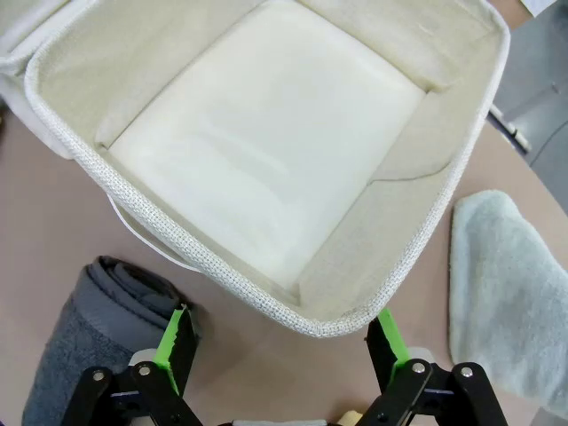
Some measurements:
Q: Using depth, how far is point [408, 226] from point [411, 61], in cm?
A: About 22.3 centimetres apart.
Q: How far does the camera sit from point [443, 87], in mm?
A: The depth is 271 millimetres.
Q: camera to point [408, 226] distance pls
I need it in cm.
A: The depth is 14.4 centimetres.
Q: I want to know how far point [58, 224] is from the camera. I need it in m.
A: Maybe 0.230 metres.
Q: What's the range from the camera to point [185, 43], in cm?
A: Maybe 23.7 centimetres.
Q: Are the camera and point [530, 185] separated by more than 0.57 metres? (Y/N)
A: N.
